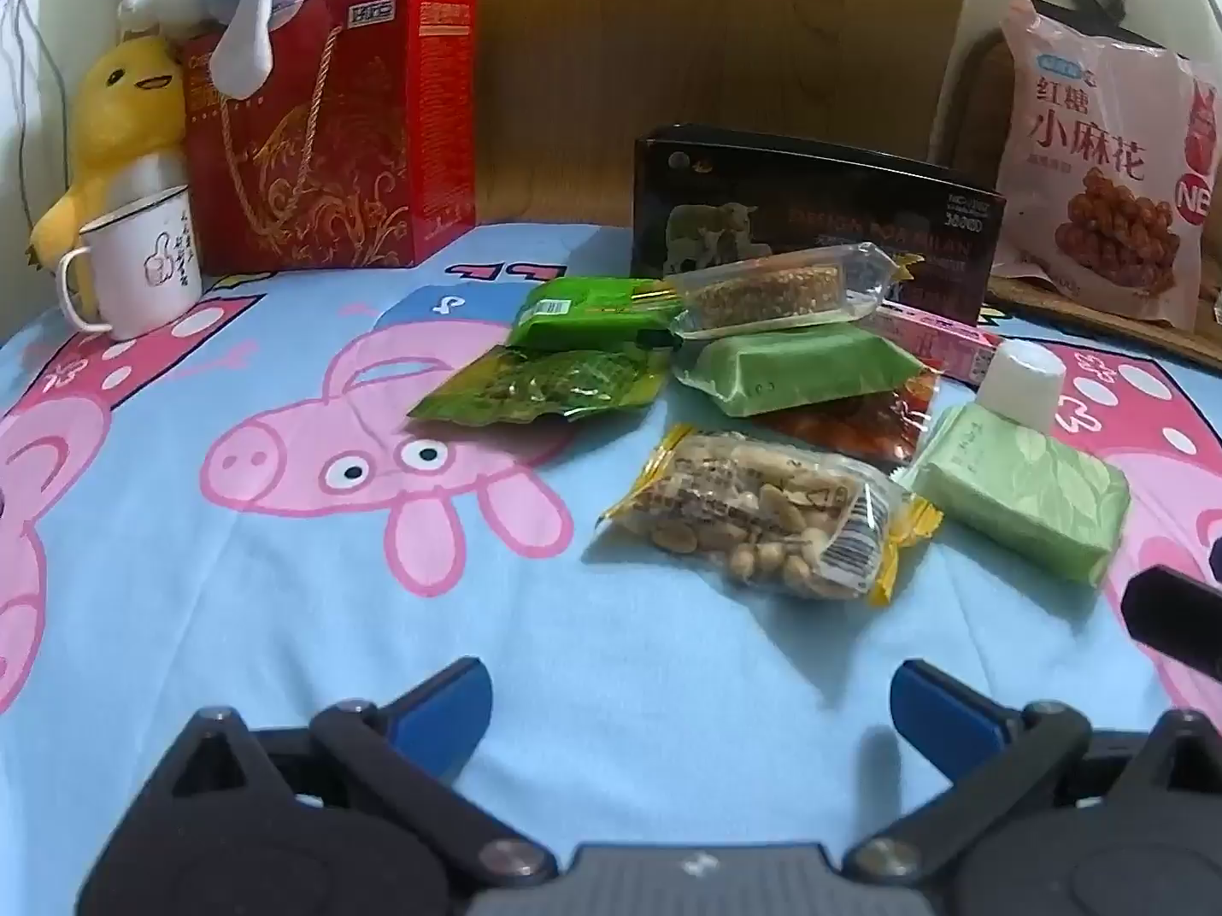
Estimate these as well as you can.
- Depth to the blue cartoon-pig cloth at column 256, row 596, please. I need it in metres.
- 0.157 metres
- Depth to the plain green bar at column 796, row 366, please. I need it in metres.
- 0.222 metres
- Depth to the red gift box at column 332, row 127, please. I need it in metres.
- 0.294 metres
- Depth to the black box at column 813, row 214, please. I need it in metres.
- 0.294 metres
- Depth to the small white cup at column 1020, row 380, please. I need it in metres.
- 0.215 metres
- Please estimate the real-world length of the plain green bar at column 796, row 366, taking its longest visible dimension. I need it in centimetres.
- 8.6 centimetres
